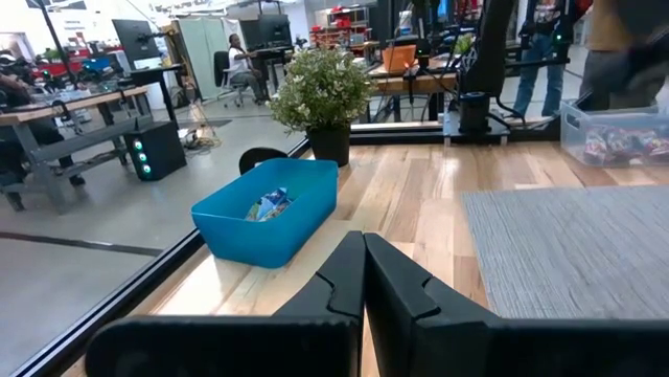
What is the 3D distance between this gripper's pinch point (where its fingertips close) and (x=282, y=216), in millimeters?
280

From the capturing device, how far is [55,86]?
3.18 m

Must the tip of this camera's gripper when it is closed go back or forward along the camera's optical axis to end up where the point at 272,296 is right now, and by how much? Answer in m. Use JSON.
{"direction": "forward", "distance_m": 0.243}

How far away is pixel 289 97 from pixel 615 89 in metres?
0.60

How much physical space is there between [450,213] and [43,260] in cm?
273.2

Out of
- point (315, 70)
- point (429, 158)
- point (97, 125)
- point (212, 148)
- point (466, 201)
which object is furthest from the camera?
point (212, 148)

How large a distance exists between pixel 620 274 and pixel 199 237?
1.593 feet

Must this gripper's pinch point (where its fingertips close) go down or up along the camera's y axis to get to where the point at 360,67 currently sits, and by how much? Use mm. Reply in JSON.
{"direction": "up", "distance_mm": 240}

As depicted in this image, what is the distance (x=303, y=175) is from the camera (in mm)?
534

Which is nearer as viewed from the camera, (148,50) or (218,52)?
(148,50)

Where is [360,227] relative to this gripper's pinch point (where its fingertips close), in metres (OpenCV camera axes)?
(0.021, 0.029, 0.349)

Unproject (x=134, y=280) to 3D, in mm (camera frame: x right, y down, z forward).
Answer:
(-236, 103, 390)

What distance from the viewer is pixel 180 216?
8.349 feet

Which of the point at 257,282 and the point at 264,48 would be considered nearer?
the point at 257,282

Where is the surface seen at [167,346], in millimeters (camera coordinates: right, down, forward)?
(-17, 16, 34)

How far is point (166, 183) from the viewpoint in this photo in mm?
3227

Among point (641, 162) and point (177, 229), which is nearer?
point (641, 162)

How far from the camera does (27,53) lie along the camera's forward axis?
348.6cm

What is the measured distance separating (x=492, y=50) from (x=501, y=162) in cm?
19.9

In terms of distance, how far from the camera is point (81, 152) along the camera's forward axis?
365.9 cm

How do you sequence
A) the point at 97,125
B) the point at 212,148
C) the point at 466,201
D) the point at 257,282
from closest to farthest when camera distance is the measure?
the point at 257,282
the point at 466,201
the point at 97,125
the point at 212,148

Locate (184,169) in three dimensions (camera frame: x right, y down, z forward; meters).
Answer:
(-1.611, -0.239, 3.557)

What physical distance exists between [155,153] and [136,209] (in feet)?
2.51

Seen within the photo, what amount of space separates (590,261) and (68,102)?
3375 millimetres

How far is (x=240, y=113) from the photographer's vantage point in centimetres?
528.5

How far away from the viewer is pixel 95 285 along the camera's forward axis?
6.126 ft

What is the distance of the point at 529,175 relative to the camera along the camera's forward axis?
53.9 cm
